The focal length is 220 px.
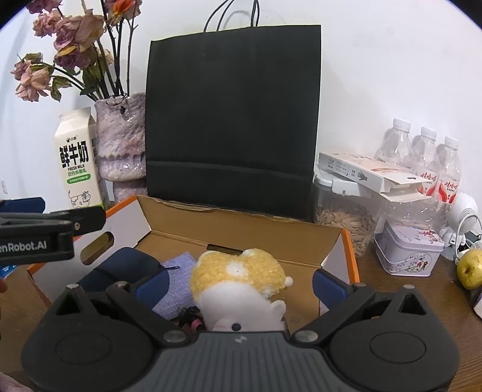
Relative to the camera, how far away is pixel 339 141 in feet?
1.14

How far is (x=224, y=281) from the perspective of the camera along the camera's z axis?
186mm

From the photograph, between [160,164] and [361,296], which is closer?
[361,296]

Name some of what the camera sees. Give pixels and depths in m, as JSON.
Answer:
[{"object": "navy pouch", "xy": [120, 265], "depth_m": 0.236}, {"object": "open cardboard box", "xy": [301, 238], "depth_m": 0.289}]

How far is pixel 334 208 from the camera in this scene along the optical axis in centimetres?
30.1

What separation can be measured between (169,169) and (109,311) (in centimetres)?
28.0

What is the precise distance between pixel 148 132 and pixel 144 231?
0.535 feet

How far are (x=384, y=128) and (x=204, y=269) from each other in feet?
1.21

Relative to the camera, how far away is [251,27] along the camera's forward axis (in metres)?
0.21

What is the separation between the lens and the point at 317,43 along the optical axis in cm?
18.8

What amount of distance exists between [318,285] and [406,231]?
0.26 m

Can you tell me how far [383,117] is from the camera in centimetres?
30.5

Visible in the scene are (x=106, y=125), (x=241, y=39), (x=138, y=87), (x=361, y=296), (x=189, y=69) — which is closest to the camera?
(x=361, y=296)

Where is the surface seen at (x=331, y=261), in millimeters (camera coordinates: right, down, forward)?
(116, 56, 271)

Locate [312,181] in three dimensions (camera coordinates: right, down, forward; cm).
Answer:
(9.2, -4.6, 27.7)

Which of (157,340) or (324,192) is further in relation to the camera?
(324,192)

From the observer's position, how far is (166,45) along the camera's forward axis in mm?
242

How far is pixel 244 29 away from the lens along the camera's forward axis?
8.33 inches
